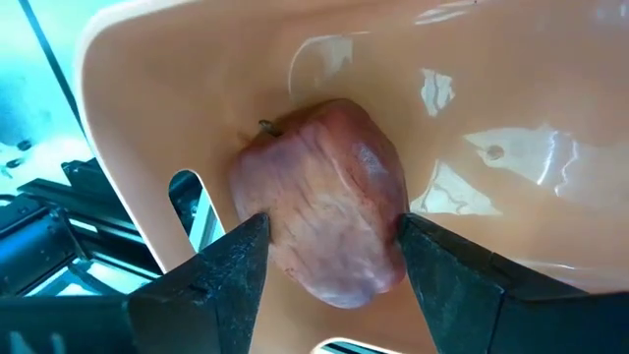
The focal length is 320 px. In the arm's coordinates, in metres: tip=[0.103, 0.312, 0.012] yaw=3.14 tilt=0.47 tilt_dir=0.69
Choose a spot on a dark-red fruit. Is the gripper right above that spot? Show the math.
Dark-red fruit: at (329, 198)
Going straight down, the gripper lands at: (344, 232)
Offset right in the picture ≈ -0.006 m
Offset up in the picture ≈ 0.012 m
Picture right, in the arm's axes = (cos(yaw), sin(yaw)) = (cos(3.14), sin(3.14)) = (-1.000, 0.002)
Picture up, in the arm's axes = (-sin(yaw), cos(yaw)) = (-0.002, -1.000)
Move = offset right * picture right + offset up * picture up = -0.006 * (-1.000, 0.002) + 0.012 * (-0.002, -1.000) = (0.006, -0.012) m
Target = tip + move = (0.103, 0.312) + (0.006, -0.012) = (0.109, 0.300) m
Length of the move = sqrt(0.006^2 + (-0.012)^2) = 0.013 m
Lined up (within 0.02 m)? 0.013 < 0.02, so yes
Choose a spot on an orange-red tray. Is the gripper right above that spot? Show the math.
Orange-red tray: at (491, 147)
Going straight down, the gripper lands at: (344, 232)
Offset right in the picture ≈ 0.043 m
Offset up in the picture ≈ 0.017 m
Picture right, in the arm's axes = (cos(yaw), sin(yaw)) = (cos(3.14), sin(3.14)) = (-1.000, 0.002)
Picture up, in the arm's axes = (-sin(yaw), cos(yaw)) = (-0.002, -1.000)
Move = offset right * picture right + offset up * picture up = 0.043 * (-1.000, 0.002) + 0.017 * (-0.002, -1.000) = (-0.043, -0.017) m
Target = tip + move = (0.103, 0.312) + (-0.043, -0.017) = (0.060, 0.295) m
Length of the move = sqrt((-0.043)^2 + (-0.017)^2) = 0.046 m
Lined up (within 0.02 m)? 0.046 >= 0.02, so no
